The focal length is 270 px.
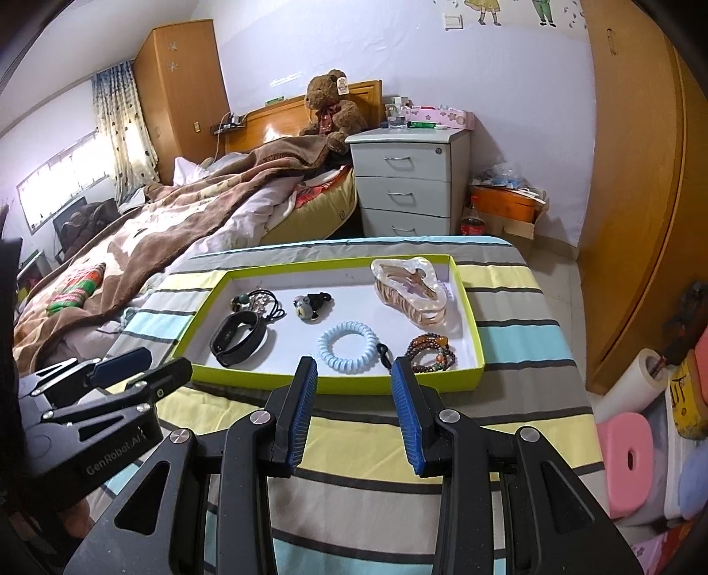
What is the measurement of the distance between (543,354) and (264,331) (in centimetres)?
26.9

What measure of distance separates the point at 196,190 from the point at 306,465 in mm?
1468

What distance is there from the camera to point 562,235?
3.401ft

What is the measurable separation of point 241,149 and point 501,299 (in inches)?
86.27

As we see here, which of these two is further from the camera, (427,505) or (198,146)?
(198,146)

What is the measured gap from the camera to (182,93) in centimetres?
134.7

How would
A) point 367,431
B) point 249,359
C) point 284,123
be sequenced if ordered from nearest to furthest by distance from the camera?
point 367,431
point 249,359
point 284,123

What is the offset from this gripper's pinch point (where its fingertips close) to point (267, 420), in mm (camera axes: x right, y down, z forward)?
(-28, 2, -53)

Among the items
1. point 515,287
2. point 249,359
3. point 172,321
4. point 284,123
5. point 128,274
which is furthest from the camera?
point 284,123

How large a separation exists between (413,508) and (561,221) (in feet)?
4.621

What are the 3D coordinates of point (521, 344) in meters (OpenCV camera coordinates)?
(0.156, 0.043, 0.213)

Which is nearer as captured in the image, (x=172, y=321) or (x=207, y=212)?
(x=172, y=321)

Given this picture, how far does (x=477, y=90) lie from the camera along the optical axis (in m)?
0.875

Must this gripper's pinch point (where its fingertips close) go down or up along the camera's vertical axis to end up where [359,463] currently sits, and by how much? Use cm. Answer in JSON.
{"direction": "down", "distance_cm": 7.8}

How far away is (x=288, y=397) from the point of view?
0.089 metres

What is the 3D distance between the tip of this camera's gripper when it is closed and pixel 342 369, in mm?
97

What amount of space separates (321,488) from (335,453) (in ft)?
0.096

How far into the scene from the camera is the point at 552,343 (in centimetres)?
20.4

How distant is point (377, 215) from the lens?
1073mm

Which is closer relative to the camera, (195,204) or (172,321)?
(172,321)

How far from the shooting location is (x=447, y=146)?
754mm

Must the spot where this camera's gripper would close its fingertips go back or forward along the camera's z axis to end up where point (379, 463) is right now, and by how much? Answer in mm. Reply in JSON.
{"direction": "forward", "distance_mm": 32}

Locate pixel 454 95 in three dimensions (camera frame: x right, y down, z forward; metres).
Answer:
(0.477, -0.944, 0.947)

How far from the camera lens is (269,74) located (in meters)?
1.362

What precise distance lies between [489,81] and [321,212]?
99.0 cm

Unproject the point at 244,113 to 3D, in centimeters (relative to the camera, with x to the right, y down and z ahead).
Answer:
(-85.0, -146.3, 167.6)

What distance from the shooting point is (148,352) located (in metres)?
0.163
